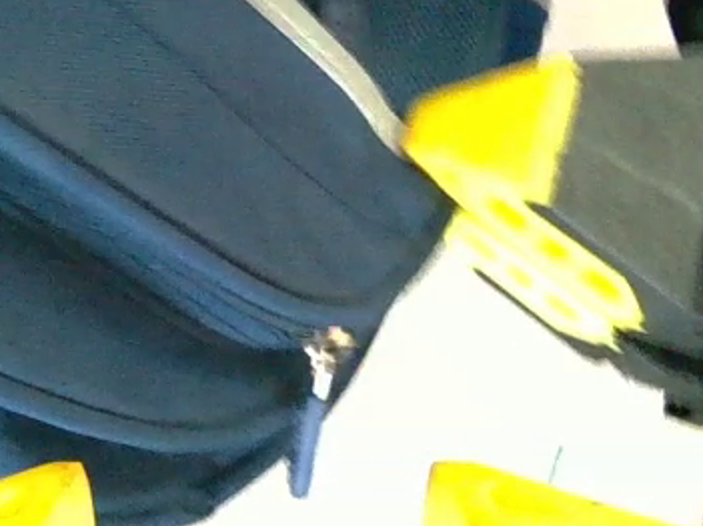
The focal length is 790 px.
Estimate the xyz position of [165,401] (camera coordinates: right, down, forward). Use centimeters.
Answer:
(-3.6, 2.6, 15.0)

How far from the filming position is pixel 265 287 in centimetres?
15.0

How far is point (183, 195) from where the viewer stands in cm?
13.7

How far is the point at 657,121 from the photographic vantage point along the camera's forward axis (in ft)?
0.555

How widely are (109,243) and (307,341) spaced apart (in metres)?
0.051

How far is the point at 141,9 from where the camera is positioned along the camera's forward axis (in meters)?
0.132

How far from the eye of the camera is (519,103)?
17.3 centimetres

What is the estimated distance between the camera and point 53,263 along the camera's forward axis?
0.132 m

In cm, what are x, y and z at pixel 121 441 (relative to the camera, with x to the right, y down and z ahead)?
(-4.2, 3.3, 14.2)

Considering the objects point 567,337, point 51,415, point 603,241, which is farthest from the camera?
point 567,337

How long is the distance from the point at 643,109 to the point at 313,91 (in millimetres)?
68

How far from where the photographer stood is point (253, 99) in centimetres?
15.1

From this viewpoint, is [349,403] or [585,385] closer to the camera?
[349,403]

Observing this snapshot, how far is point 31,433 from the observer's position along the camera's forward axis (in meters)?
0.146

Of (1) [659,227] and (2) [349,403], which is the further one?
(2) [349,403]

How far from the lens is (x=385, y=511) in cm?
34.9

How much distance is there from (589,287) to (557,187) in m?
0.026

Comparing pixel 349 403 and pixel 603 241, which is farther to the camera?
pixel 349 403

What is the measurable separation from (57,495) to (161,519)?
0.103 meters

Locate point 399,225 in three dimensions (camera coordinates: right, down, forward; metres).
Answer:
(0.010, -0.009, 0.182)

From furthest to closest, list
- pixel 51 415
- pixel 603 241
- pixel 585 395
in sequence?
pixel 585 395
pixel 603 241
pixel 51 415

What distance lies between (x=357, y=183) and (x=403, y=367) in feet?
0.659

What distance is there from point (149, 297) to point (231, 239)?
20 mm
